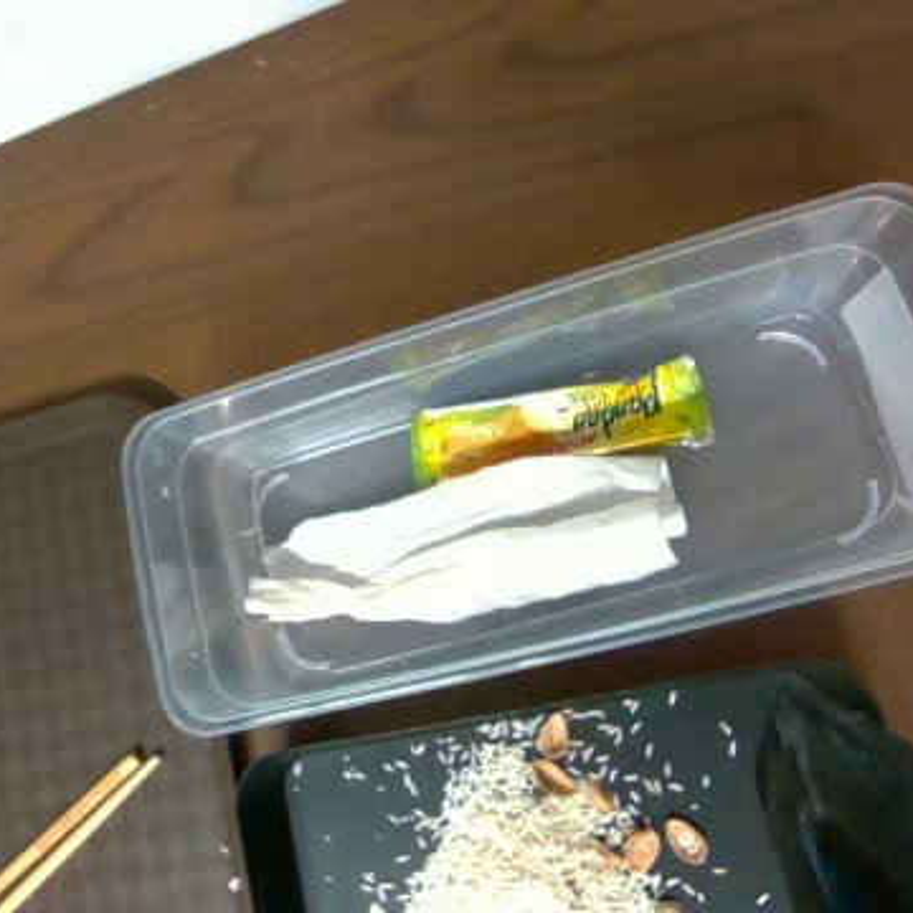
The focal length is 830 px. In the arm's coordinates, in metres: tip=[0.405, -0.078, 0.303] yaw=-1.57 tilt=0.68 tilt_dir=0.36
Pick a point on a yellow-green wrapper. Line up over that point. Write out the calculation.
Yellow-green wrapper: at (645, 409)
Spot straight below the gripper: (518, 655)
Offset right in the picture ≈ 0.060 m
Offset up in the picture ≈ 0.108 m
Picture right, in the arm's axes = (cos(yaw), sin(yaw)) = (cos(-1.57), sin(-1.57)) = (0.001, -1.000)
Picture up, in the arm's axes = (-sin(yaw), cos(yaw)) = (1.000, 0.001)
Move = offset right × picture right + offset up × picture up = 0.060 × (0.001, -1.000) + 0.108 × (1.000, 0.001) = (0.108, -0.060) m
New position = tip + move = (0.405, -0.078) + (0.108, -0.060) = (0.513, -0.138) m
Distance to move = √(0.108² + (-0.060)²) = 0.124 m
Lined up before the move (within 0.02 m)? 0.124 ≥ 0.02, so no
